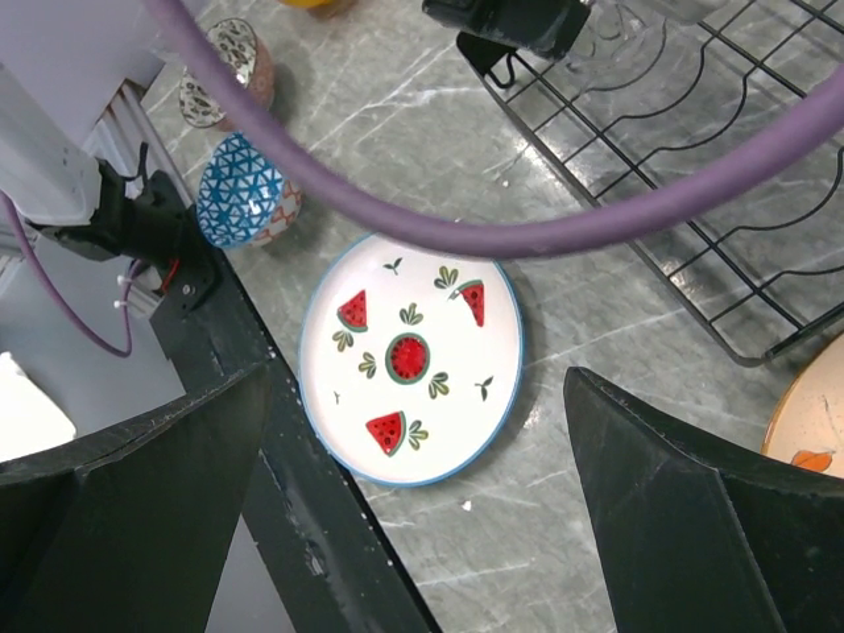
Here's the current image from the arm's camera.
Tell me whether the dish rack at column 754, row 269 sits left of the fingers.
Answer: no
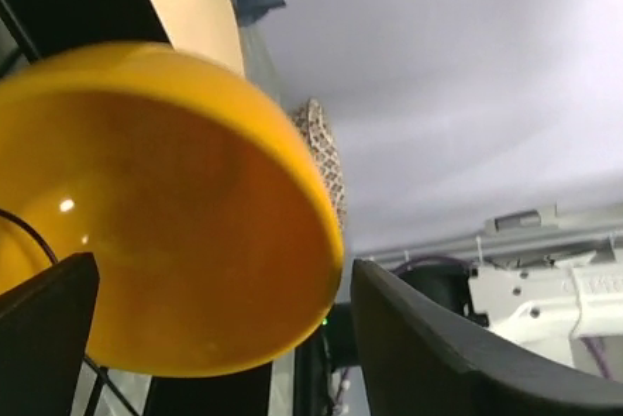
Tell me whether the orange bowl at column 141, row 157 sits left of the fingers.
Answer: yes
